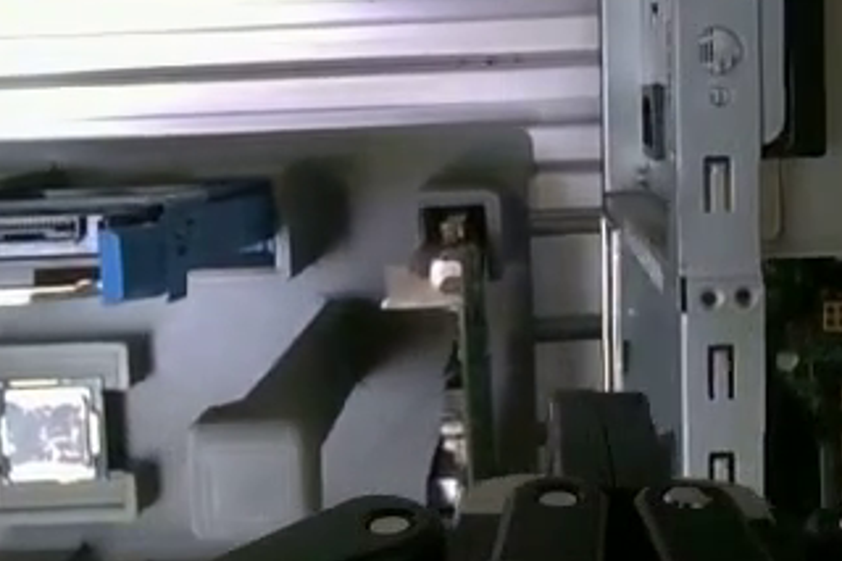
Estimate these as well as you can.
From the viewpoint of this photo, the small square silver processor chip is 36.3 cm away.
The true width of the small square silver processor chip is 3.5 cm.
